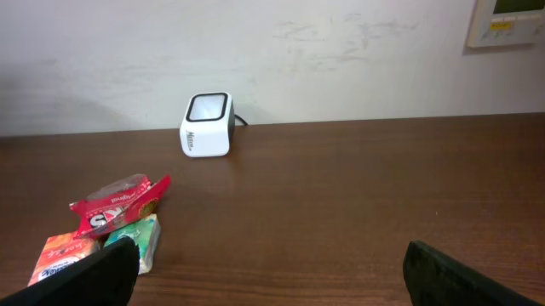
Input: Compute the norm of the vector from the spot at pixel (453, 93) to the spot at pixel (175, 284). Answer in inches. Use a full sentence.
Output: Between the spot at pixel (453, 93) and the spot at pixel (175, 284), the distance is 23.8 inches.
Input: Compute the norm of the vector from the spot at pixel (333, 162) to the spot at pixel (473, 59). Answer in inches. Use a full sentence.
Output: Between the spot at pixel (333, 162) and the spot at pixel (473, 59), the distance is 13.8 inches.
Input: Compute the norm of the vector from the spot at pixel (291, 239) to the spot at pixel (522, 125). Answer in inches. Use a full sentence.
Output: Between the spot at pixel (291, 239) and the spot at pixel (522, 125), the distance is 20.6 inches.
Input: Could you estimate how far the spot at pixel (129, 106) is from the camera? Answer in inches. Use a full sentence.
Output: The spot at pixel (129, 106) has a depth from the camera of 25.1 inches.
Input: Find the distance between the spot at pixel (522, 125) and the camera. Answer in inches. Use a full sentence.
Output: Measured from the camera, the spot at pixel (522, 125) is 20.7 inches away.
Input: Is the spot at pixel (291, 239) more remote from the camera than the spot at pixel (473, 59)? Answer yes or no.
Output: No.
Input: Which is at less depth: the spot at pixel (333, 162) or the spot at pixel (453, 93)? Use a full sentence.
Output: Between the spot at pixel (333, 162) and the spot at pixel (453, 93), the lens is nearest to the spot at pixel (333, 162).
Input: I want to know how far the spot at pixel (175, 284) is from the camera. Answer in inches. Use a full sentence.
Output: The spot at pixel (175, 284) is at a depth of 11.2 inches.
